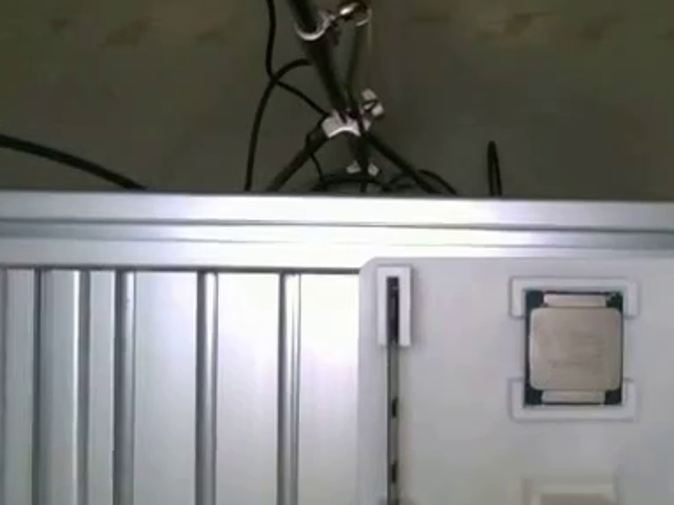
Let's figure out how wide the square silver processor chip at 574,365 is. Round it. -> Looks like 4cm.
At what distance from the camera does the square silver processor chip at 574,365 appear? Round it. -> About 31cm from the camera.
